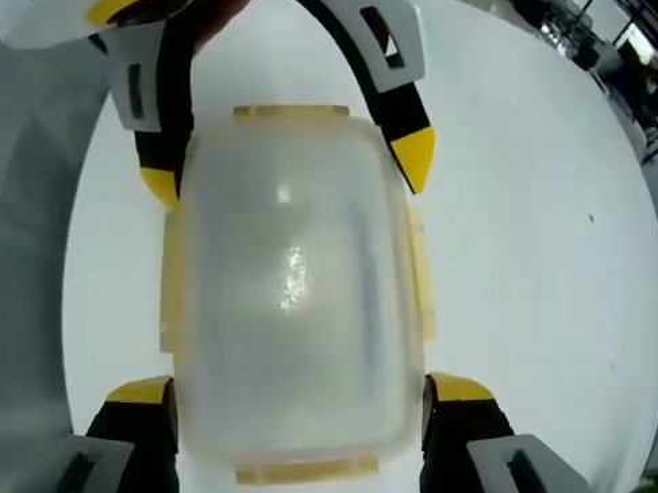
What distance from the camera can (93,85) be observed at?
0.653 feet

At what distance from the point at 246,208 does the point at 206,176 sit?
0.033 metres

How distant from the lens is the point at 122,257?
0.168 m

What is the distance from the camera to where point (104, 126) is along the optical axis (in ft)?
0.629

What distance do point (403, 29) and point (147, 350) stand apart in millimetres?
222

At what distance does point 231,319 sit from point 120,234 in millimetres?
116

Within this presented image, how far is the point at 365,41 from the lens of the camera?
78mm

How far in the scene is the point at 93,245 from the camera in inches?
6.49

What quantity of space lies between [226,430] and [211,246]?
0.104 metres

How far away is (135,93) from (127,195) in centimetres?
11.9

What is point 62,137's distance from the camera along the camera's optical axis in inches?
7.14

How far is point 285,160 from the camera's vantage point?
0.171 metres

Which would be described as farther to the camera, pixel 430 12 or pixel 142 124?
pixel 430 12

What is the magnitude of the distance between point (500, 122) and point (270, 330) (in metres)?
0.329

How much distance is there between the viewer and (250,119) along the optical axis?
152mm

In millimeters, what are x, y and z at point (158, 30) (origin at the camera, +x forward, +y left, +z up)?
(67, 58, 79)

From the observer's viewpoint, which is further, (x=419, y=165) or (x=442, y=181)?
(x=442, y=181)

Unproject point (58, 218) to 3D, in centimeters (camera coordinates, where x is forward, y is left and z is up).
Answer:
(18.3, 25.9, 2.7)

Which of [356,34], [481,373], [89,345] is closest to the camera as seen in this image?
[356,34]

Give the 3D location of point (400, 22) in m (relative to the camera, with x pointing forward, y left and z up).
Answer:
(0.072, -0.027, 0.075)

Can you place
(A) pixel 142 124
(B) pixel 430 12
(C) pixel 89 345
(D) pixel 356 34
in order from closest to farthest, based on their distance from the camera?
1. (D) pixel 356 34
2. (A) pixel 142 124
3. (C) pixel 89 345
4. (B) pixel 430 12

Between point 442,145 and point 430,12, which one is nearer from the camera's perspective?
point 442,145

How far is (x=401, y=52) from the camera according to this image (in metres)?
0.082
